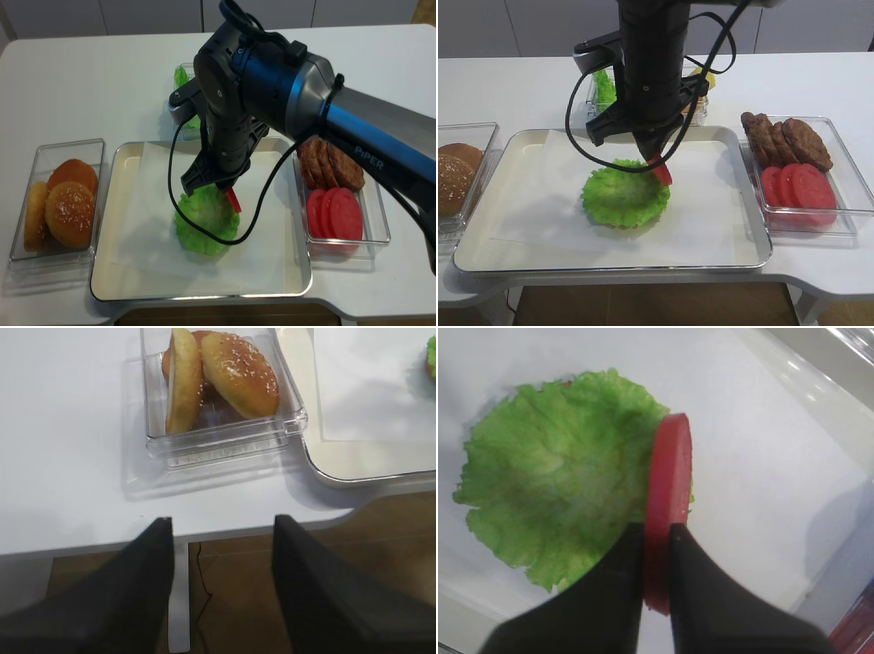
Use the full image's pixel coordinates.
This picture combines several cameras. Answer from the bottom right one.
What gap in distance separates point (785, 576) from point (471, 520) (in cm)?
18.7

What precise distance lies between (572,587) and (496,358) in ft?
0.49

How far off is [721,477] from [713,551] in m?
0.05

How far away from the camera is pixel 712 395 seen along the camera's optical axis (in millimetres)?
190

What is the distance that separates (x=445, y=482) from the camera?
0.610 feet

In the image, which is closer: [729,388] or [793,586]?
[729,388]

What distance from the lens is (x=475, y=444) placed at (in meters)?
0.16

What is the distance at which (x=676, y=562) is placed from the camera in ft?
0.30

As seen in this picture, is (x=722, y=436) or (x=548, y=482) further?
(x=722, y=436)

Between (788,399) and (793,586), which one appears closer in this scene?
(788,399)

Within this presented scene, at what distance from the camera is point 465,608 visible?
19.9 cm

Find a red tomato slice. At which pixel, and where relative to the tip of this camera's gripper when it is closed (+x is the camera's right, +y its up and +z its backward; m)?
(668, 491), offset (0.004, 0.022, 0.017)

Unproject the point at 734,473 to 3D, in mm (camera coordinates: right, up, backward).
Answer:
(46, 4, -200)

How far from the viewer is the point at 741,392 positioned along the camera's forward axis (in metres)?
0.19

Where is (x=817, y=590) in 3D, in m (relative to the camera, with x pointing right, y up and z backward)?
(0.104, -0.072, -0.218)

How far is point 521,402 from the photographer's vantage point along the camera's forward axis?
0.16 m

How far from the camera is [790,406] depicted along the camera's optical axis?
0.20 metres

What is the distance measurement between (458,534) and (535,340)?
4.59 inches
